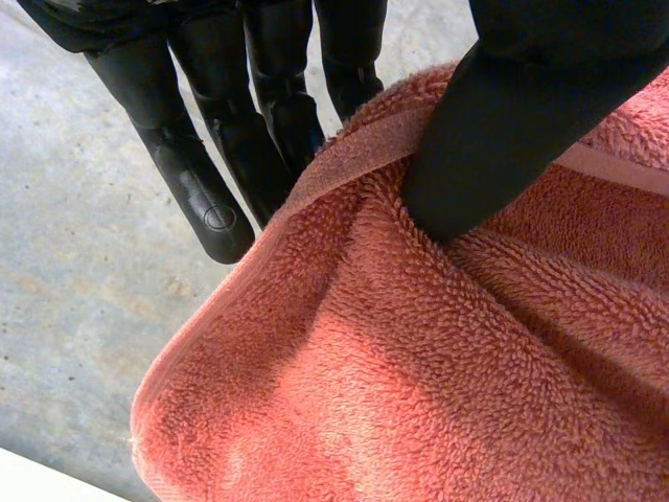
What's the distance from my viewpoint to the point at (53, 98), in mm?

633 mm

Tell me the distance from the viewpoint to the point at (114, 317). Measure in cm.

64.4 cm

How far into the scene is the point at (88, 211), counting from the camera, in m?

0.640 m

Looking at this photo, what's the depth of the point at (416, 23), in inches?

31.5 in

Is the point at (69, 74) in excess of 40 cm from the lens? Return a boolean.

true

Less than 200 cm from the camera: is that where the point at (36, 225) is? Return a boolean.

true

